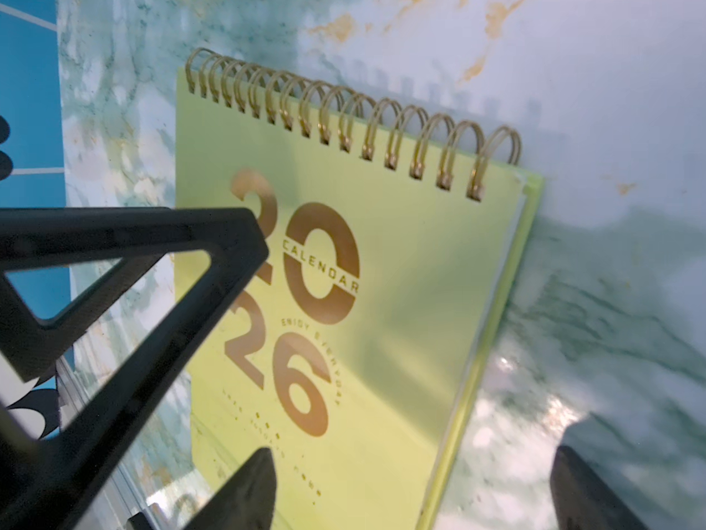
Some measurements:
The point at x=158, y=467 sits 30.8 centimetres from the camera.
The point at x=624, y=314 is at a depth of 7.9 centimetres.
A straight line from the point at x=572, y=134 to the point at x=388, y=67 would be 5.8 centimetres long.
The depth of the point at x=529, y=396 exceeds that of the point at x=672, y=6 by 3.3 centimetres.
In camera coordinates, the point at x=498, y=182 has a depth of 8.9 centimetres.
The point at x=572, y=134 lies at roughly 8.0 centimetres from the camera.
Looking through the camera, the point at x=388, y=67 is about 11.2 centimetres away.
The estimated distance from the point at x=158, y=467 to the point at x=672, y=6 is 37.2 centimetres.
